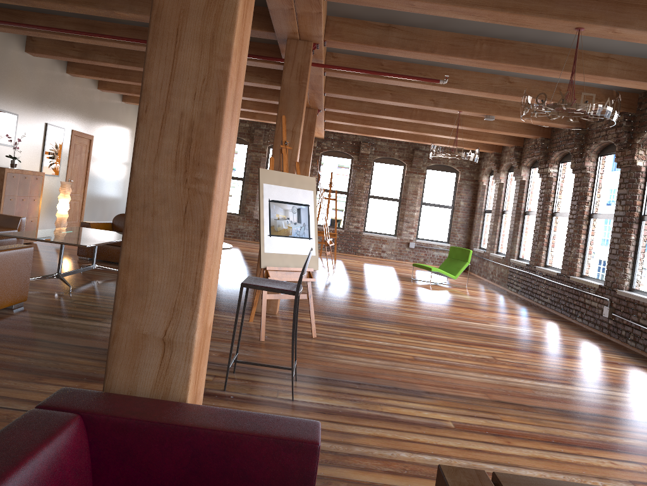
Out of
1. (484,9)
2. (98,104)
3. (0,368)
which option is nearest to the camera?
(0,368)

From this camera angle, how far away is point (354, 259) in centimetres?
1466

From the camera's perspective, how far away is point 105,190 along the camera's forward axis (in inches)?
523

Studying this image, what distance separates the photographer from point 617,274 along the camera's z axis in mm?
7735

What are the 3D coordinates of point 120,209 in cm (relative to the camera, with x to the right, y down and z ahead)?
(-524, -19, 1444)

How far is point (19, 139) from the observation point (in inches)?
350

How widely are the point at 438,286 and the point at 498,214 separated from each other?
134 inches

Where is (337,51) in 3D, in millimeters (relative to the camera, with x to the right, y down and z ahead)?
(185, -2251, 7625)

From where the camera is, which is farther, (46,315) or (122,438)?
(46,315)

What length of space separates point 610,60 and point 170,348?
6.12 m

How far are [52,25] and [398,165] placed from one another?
9938 millimetres

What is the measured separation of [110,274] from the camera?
744 cm

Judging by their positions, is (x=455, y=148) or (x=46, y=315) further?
(x=455, y=148)

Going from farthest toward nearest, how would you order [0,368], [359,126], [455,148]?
[359,126] > [455,148] > [0,368]

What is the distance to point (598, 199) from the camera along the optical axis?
352 inches

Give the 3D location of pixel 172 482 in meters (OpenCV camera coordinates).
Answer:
(-0.45, 0.79, 1.66)

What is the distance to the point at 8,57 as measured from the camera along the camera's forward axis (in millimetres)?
8751

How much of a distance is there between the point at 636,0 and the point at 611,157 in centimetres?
442

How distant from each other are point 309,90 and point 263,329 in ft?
16.3

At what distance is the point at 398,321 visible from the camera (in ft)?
22.7

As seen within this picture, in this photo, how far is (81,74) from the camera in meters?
10.6

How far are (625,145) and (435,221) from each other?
805cm

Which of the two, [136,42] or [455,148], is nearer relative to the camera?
[136,42]
